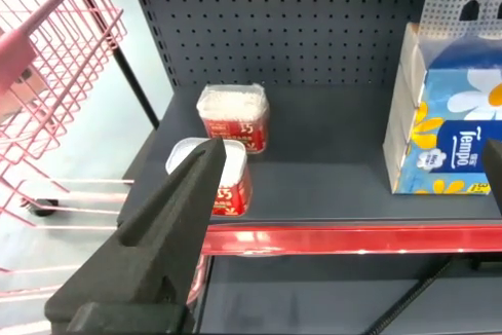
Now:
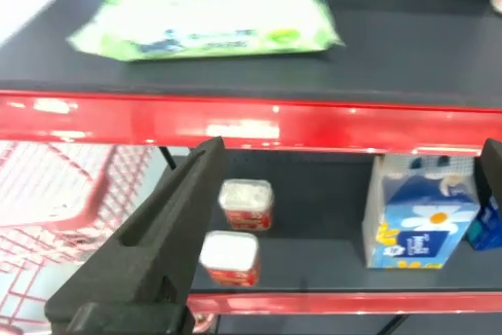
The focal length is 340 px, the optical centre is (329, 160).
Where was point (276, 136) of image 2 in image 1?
out of view
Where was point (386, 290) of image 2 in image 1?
[418, 220]
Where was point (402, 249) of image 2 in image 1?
[443, 156]
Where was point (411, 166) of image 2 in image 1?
[461, 17]
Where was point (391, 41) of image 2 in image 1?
out of view
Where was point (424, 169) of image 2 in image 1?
[479, 21]
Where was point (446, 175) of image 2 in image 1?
out of view
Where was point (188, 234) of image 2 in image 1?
on the gripper
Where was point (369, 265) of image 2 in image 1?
[394, 189]
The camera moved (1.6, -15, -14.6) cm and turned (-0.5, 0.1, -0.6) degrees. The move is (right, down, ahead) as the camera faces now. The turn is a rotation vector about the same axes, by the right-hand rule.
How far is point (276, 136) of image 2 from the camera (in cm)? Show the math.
In image 1: out of view, so can't triangulate
Depth ≈ 26.7 cm
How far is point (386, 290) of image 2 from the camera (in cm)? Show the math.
In image 1: (418, 220)
Lens distortion: small
Corrected for the turn = (418, 220) rotated by (0.5, -0.1, 0.6) degrees = (417, 218)
Shift in y = 218 − 290 = -72 px
Pixels from centre = 218 − 160 = 58 px
Depth = (focal length × move down − pixels from centre × move ahead) / shift = (340 × (-15) − 58 × (-14.6)) / (-72) = (-5100 − (-846.8)) / (-72) = -4253.2 / (-72) = 59.1 cm
